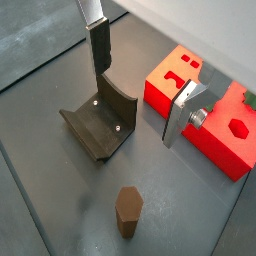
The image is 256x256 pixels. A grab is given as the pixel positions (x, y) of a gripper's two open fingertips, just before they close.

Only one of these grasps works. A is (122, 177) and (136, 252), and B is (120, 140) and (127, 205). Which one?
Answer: A

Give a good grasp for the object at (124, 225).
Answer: [[108, 208], [149, 215]]

